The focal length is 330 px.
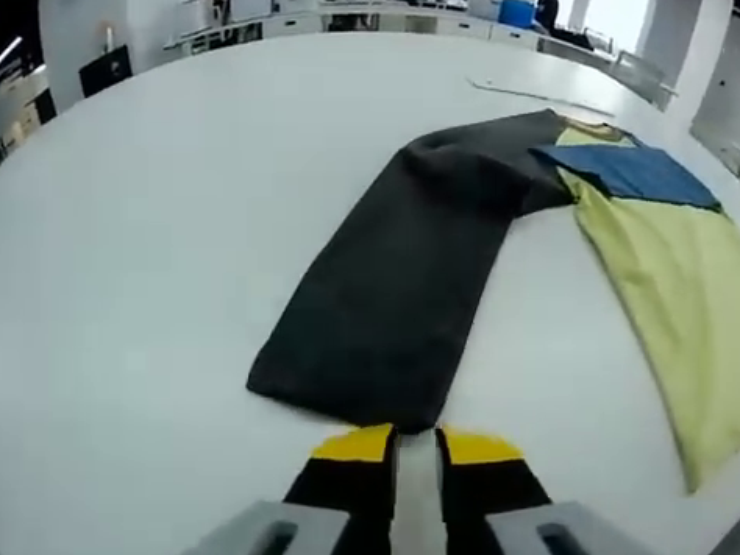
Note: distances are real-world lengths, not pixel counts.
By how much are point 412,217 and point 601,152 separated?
277mm

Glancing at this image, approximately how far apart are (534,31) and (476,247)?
271.1 cm

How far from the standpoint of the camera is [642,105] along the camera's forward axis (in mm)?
599

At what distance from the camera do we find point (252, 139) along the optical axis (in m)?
0.296

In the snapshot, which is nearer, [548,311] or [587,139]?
[548,311]

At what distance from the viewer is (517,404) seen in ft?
0.426

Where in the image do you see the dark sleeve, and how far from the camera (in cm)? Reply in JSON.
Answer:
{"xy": [391, 275], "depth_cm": 17.3}

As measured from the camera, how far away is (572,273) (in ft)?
0.588

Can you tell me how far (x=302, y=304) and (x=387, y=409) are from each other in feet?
0.221

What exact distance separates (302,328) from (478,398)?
88 mm

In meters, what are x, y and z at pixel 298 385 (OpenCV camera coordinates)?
(-0.032, 0.046, 0.136)

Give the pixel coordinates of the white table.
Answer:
(102, 267)

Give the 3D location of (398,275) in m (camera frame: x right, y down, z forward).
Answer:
(0.015, -0.001, 0.173)

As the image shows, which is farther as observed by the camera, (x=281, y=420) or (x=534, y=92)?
(x=534, y=92)

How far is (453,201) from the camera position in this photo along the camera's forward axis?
20.7 cm

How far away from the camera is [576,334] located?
15.1 cm

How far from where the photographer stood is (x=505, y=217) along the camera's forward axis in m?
0.205

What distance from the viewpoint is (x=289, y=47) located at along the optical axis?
655mm

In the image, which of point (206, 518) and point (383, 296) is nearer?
point (206, 518)
